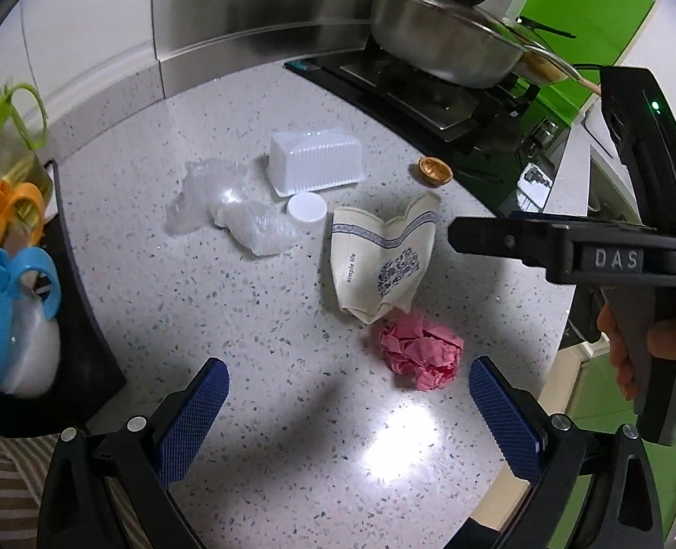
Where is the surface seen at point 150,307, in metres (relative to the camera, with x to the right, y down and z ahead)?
(-0.133, 0.022, 0.173)

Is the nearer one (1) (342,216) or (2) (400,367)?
(2) (400,367)

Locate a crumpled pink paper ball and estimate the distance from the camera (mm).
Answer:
(419, 354), 154 mm

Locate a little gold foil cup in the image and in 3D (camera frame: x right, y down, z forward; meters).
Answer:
[432, 171], at (0.098, -0.108, 0.277)

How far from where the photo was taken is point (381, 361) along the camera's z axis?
18.8 cm

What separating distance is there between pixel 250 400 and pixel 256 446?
1.20 inches

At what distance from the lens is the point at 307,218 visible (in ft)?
0.707

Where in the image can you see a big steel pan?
(445, 34)

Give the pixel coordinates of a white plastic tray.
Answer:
[316, 161]

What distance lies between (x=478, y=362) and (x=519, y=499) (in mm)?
1368

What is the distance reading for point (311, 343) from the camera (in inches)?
7.32

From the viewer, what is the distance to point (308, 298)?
0.655 feet

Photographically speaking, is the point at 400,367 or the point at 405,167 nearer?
the point at 400,367

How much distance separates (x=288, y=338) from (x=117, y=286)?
14.0 centimetres

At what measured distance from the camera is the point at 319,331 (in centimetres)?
19.0

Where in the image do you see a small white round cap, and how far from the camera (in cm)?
[305,209], 21.9 cm

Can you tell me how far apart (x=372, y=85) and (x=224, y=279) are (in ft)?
1.096

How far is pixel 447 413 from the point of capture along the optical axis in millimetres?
178

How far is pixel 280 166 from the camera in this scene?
21.2 cm

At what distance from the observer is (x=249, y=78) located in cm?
32.7

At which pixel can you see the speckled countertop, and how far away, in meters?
(262, 320), 0.186 meters

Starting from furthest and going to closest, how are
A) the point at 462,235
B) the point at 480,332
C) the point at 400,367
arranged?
the point at 480,332
the point at 400,367
the point at 462,235

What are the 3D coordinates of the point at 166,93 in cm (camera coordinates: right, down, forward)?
(-22.8, -24.0, 27.7)
